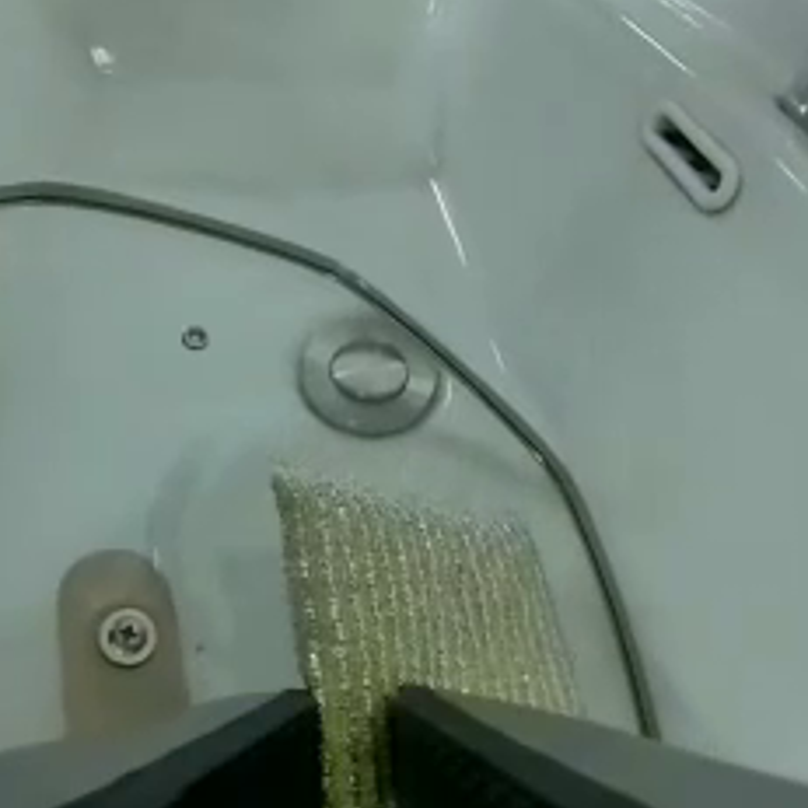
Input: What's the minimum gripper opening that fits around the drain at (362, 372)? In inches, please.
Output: About 2.5 in across.
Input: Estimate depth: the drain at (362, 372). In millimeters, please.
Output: Somewhere near 237 mm.
